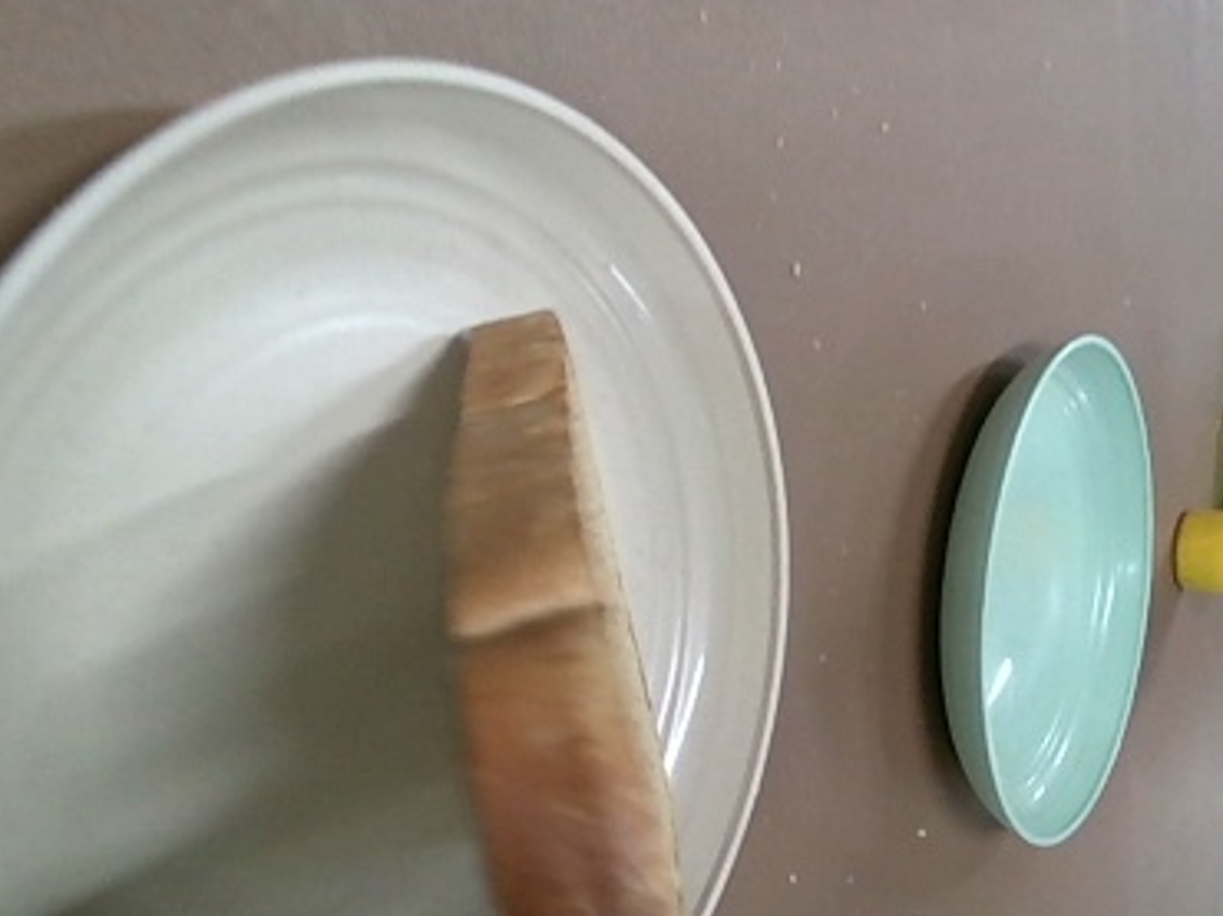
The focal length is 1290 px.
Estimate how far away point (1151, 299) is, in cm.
66.6
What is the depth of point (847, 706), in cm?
40.2
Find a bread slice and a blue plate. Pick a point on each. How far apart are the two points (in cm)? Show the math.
Bread slice: pixel (566, 765), depth ~ 12.6 cm
Blue plate: pixel (1049, 520), depth ~ 52.5 cm
Offset across the image ~ 12.6 cm
Depth offset = 52.5 - 12.6 = 39.9 cm
Distance = sqrt(offset across the image**2 + depth offset**2) = sqrt(12.6**2 + 39.9**2) = 41.8 cm
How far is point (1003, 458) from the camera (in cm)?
44.0
